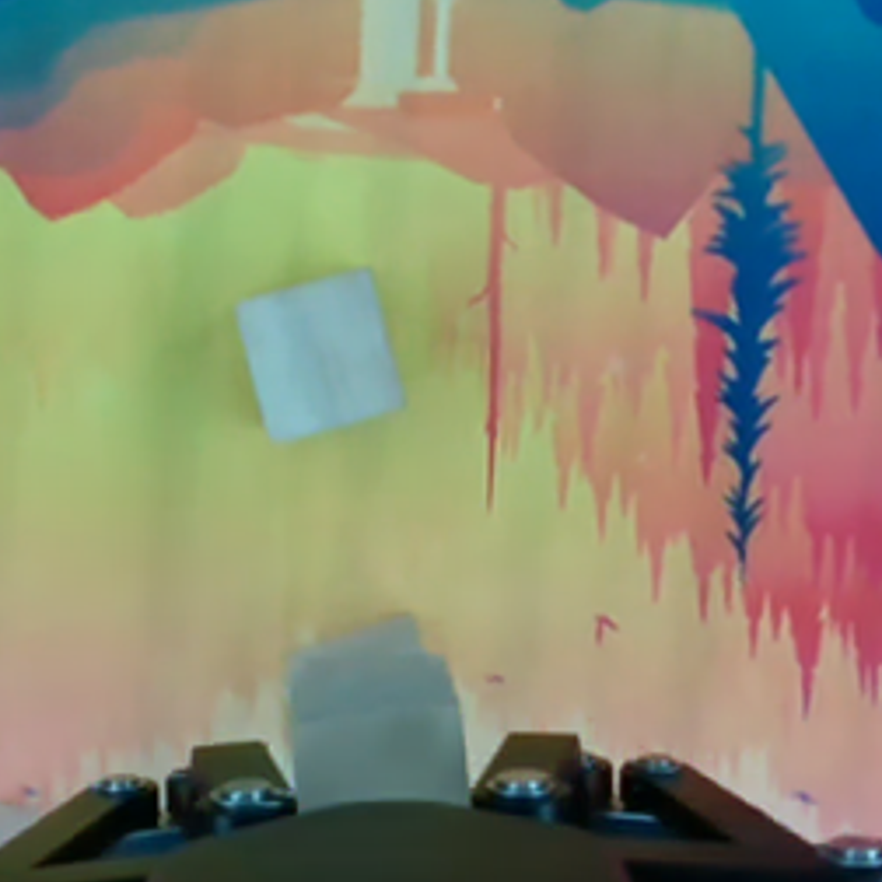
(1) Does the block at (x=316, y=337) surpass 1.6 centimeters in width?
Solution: Yes.
